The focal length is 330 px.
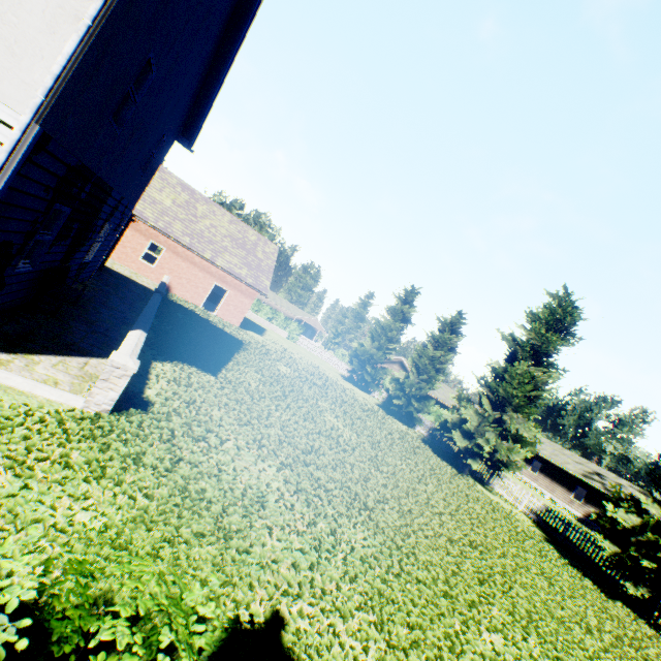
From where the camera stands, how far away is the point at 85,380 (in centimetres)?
623

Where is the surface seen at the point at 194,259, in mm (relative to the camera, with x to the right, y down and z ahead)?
(-9773, -5091, 23781)

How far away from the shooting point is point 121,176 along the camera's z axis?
365 inches

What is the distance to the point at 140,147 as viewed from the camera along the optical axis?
9438mm

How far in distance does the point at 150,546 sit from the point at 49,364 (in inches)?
166

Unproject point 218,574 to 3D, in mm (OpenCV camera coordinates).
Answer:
(-1351, 2945, 3984)

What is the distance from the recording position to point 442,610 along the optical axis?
5.87 metres

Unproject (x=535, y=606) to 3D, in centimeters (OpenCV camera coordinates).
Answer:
(511, 688, 823)

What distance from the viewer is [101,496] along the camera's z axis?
4102mm

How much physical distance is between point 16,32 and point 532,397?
2493cm

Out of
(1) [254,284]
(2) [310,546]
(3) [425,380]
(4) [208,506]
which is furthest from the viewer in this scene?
(3) [425,380]

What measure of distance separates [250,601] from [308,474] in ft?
13.1

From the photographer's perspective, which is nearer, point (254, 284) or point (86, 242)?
point (86, 242)

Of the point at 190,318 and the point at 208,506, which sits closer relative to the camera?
the point at 208,506

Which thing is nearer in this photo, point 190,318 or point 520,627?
point 520,627

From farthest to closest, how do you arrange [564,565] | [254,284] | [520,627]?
[254,284] > [564,565] > [520,627]

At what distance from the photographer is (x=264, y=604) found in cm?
401

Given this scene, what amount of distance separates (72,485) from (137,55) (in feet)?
23.4

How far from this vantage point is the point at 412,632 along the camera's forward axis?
4930mm

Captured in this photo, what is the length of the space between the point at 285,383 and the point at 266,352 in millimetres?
6240

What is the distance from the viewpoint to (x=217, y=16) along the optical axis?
9.05 m

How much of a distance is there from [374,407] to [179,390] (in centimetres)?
2127

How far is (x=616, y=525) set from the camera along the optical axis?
47.8 feet
